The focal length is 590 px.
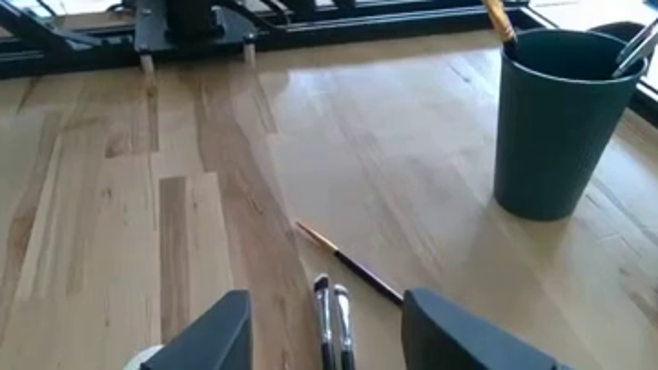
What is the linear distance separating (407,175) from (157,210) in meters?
0.186

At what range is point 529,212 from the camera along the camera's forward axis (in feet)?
1.333

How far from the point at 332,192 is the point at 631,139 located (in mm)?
252

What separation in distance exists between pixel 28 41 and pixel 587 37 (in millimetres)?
506

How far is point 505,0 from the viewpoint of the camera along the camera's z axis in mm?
708

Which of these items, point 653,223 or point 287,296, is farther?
point 653,223

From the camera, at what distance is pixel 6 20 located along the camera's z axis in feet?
1.839

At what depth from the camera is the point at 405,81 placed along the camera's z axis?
0.587 meters

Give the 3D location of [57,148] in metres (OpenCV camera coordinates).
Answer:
(-0.228, -0.031, 0.480)

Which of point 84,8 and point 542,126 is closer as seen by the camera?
point 542,126

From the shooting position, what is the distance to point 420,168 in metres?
0.460

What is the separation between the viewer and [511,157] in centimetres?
39.2

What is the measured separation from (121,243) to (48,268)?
0.157 ft

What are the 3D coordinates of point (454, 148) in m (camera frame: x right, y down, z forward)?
(0.100, -0.029, 0.485)

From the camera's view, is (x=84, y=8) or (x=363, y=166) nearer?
(x=363, y=166)

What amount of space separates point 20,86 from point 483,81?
459mm

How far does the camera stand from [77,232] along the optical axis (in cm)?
39.1

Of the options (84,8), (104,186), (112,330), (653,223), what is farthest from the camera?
(84,8)

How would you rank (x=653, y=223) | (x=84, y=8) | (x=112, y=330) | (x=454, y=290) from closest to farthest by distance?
(x=112, y=330), (x=454, y=290), (x=653, y=223), (x=84, y=8)

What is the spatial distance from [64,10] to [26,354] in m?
0.568

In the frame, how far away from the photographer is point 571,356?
31.5cm

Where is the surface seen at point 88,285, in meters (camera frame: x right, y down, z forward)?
(-0.148, 0.062, 0.349)

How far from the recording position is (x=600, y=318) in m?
0.337
